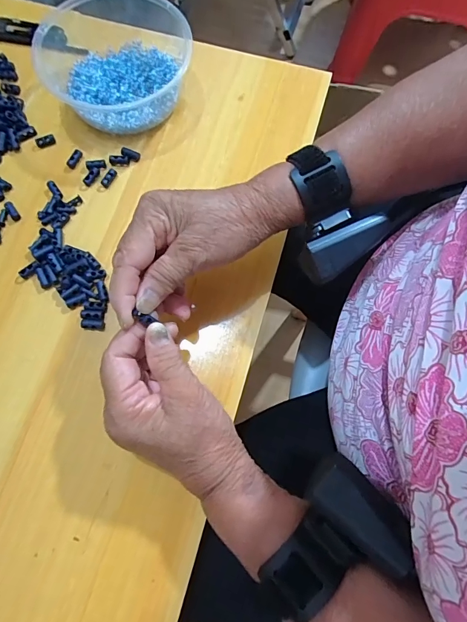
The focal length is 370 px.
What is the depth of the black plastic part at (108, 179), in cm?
36.8
